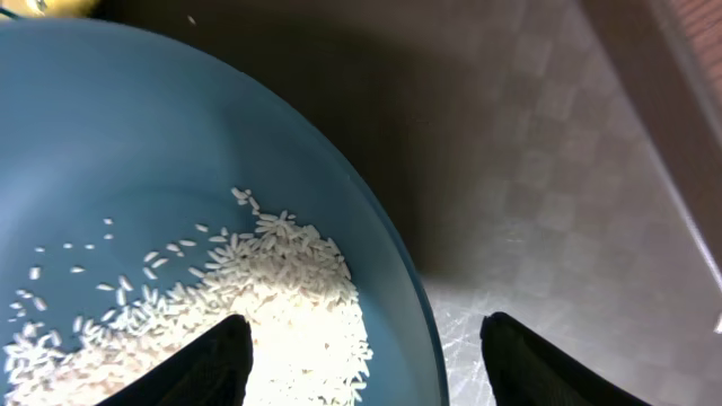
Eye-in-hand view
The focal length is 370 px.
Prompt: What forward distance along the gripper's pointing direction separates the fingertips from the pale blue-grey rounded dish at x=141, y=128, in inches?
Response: 2.0 inches

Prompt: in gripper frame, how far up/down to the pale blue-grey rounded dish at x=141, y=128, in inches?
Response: 1.6 inches up

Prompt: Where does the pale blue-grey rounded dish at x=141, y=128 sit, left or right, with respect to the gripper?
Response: left

